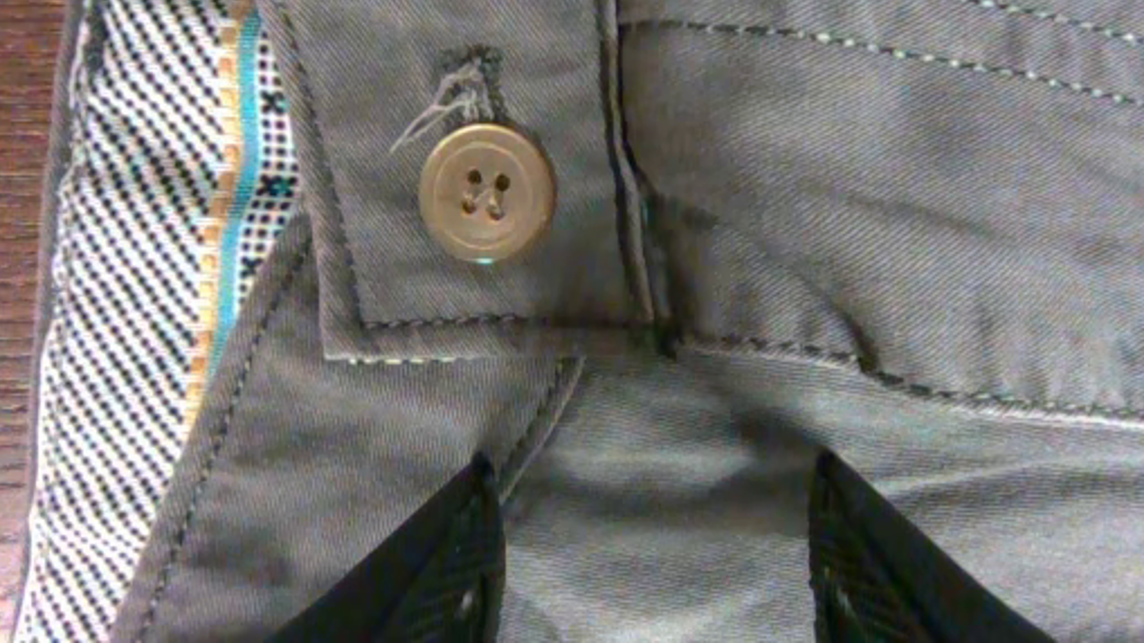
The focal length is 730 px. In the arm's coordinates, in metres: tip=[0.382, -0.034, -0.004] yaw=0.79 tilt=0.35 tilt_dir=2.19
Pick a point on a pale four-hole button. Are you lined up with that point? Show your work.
Pale four-hole button: at (486, 192)
Spot straight below the gripper: (651, 475)
Error right in the image: about -0.021 m
Error up in the image: about 0.040 m
Image right, in the arm's axes = (cos(yaw), sin(yaw)) = (cos(0.79), sin(0.79)) = (0.704, 0.710)
Image up, in the arm's axes = (-sin(yaw), cos(yaw)) = (-0.710, 0.704)
Move = error right * image right + error up * image up = -0.021 * (0.704, 0.710) + 0.040 * (-0.710, 0.704) = (-0.043, 0.013) m
Goal = tip + move = (0.382, -0.034) + (-0.043, 0.013) = (0.339, -0.021) m
Length of the move = sqrt((-0.043)^2 + 0.013^2) = 0.045 m
Lined up (within 0.02 m)? 0.045 >= 0.02, so no
